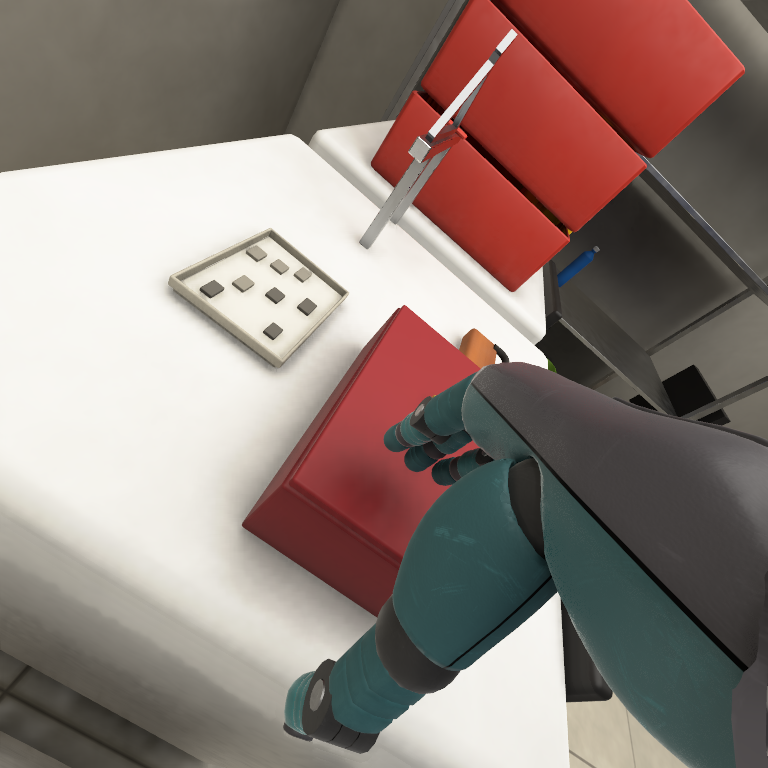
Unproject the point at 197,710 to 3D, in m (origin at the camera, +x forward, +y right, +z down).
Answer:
(0.380, -0.184, 0.322)

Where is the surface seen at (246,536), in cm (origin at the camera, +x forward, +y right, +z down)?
(23.3, -8.3, 9.2)

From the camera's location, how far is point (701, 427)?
0.065m

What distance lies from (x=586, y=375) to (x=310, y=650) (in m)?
2.803

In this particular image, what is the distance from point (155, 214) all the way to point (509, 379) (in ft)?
1.195

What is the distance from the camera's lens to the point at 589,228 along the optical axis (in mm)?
2129

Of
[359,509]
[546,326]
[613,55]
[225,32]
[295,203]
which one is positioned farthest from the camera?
[225,32]

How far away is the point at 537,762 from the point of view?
0.257 metres

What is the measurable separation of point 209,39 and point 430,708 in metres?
1.972

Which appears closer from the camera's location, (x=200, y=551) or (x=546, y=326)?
(x=200, y=551)

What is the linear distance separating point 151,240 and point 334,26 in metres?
2.368

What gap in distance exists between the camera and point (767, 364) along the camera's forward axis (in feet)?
7.376

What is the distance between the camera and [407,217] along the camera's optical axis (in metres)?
0.733

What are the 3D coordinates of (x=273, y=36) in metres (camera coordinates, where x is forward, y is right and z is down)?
(1.672, -0.481, -1.511)

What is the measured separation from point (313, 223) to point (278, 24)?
1805 mm

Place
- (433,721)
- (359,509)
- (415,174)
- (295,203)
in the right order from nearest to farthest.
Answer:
(359,509)
(433,721)
(415,174)
(295,203)

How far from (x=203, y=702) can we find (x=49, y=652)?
0.298m

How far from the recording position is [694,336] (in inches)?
89.80

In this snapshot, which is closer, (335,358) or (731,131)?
(335,358)

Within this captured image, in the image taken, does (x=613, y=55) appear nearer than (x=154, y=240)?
No

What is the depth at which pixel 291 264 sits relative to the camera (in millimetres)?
400

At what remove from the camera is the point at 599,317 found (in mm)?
2127

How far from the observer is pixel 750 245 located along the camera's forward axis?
1.959 m
